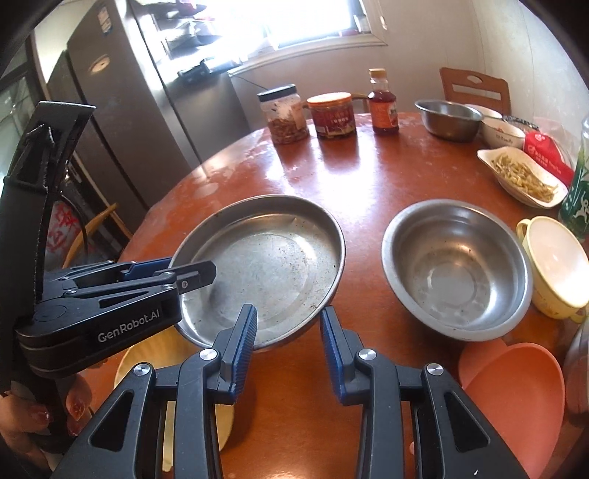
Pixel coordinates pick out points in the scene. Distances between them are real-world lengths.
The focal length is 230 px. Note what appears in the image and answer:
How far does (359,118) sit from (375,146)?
218 mm

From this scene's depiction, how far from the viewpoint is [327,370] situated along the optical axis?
0.529 feet

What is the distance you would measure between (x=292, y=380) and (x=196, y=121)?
105.1cm

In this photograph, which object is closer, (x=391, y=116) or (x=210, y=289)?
(x=210, y=289)

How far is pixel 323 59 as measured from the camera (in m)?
0.90

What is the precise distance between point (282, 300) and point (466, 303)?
165 millimetres

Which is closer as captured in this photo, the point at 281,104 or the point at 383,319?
the point at 383,319

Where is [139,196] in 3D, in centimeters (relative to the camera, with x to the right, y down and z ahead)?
(-85.5, -31.2, 105.4)

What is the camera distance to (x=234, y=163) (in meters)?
0.51

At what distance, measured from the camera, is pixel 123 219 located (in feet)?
4.15

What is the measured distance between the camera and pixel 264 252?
17.9 cm

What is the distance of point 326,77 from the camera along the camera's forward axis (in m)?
0.98

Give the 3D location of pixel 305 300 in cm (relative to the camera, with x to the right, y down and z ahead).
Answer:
(1.0, 3.2, 14.5)

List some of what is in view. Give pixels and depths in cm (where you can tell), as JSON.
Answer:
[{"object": "cream cup", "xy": [556, 265]}, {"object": "syrup bottle", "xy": [383, 103], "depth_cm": 36.1}, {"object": "orange bowl", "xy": [515, 398]}, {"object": "steel bowl", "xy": [457, 269], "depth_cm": 18.0}]

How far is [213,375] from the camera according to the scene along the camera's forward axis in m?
0.07

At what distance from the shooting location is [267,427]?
139 mm

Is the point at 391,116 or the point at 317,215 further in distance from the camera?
the point at 391,116

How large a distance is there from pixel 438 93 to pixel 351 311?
4.571 ft
